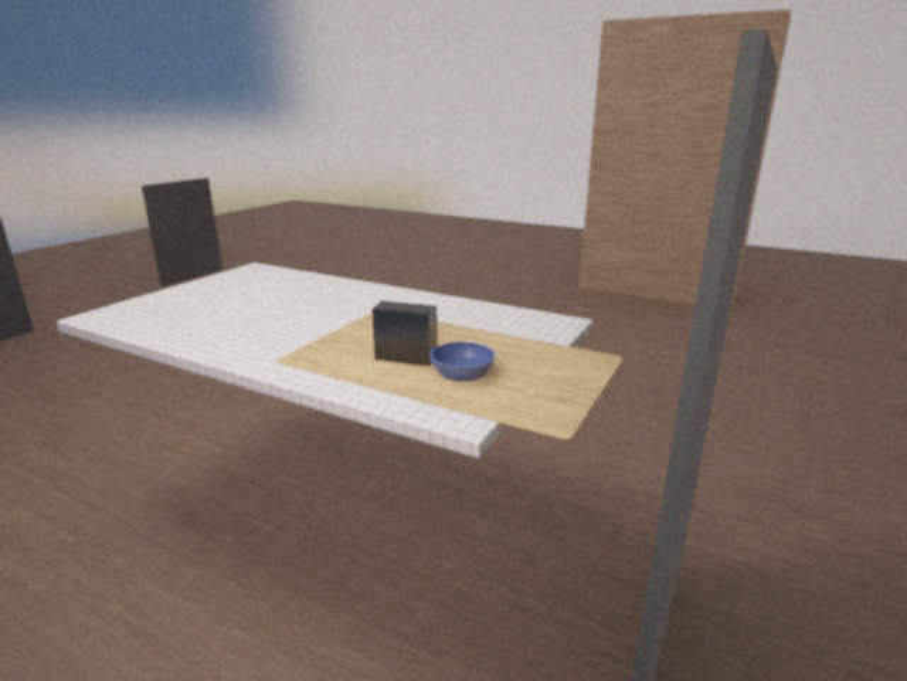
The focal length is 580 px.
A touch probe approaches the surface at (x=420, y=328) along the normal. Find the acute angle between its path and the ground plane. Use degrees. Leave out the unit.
0

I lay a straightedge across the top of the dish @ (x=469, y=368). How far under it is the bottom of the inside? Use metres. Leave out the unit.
0.027

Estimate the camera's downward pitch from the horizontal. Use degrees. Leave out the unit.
22

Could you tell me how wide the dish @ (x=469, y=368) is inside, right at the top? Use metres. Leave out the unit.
0.110

